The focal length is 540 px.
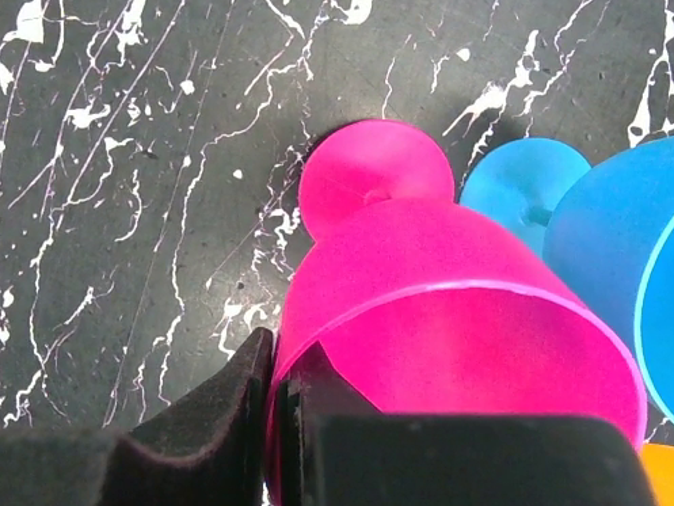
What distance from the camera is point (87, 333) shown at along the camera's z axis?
290 millimetres

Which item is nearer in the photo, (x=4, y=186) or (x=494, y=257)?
(x=494, y=257)

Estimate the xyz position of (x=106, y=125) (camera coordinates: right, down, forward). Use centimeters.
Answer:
(-11.7, -6.5, 26.6)

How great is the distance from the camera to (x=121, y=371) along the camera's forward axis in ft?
0.973

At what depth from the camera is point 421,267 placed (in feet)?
0.351

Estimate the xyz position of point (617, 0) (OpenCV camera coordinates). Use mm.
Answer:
(134, -120, 266)

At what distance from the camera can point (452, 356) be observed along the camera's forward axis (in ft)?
0.534

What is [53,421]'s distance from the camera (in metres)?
0.302

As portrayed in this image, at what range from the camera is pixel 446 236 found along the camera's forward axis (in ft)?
0.396

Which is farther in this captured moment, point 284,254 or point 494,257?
point 284,254

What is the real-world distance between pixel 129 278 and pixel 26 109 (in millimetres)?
99

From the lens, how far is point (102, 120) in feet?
0.869

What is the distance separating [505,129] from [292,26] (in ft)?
0.386

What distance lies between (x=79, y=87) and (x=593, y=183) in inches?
9.24

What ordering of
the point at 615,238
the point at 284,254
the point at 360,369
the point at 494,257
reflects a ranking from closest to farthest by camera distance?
the point at 494,257, the point at 615,238, the point at 360,369, the point at 284,254

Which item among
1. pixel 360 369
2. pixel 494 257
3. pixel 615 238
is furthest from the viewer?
pixel 360 369

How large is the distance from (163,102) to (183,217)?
5.9cm

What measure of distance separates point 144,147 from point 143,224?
4.0 centimetres

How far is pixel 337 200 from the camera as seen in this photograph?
0.269 m

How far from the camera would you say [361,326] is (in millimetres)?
174

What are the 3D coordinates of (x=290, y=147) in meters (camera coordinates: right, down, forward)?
(-0.024, -0.054, 0.273)

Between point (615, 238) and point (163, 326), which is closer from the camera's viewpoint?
point (615, 238)
